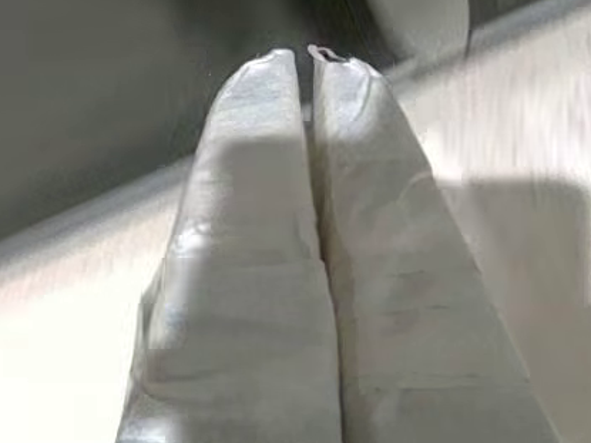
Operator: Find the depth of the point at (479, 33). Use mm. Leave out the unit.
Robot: 408
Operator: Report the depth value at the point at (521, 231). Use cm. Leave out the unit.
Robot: 39.7
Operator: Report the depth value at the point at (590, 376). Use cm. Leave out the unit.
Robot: 37.4
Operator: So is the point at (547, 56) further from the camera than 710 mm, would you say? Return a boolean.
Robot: false
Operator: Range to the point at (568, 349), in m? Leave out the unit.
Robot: 0.379
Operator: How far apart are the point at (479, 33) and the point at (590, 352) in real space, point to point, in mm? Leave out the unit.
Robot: 142
